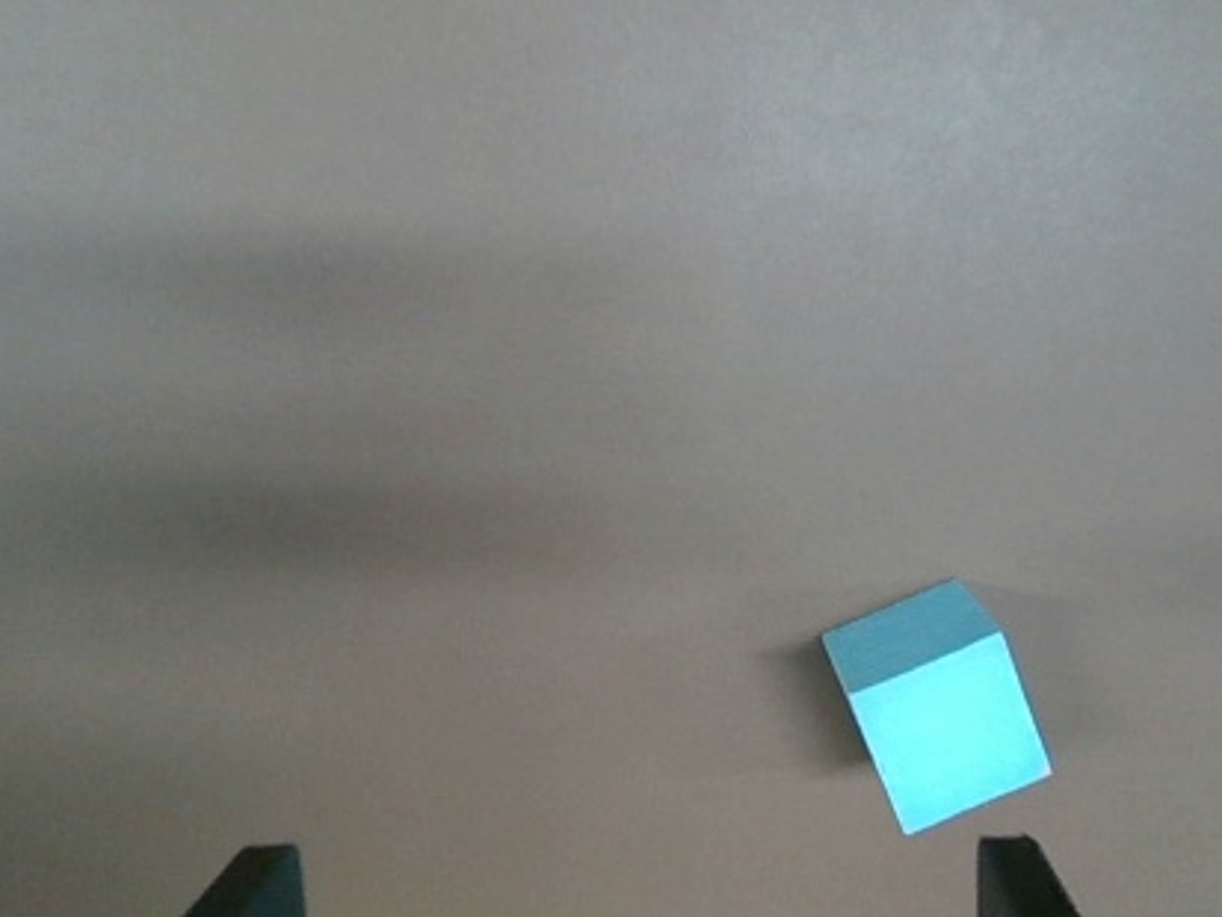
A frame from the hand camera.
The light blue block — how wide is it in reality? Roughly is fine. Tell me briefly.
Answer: 58 mm, roughly.
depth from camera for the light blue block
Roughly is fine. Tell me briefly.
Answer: Approximately 401 mm.
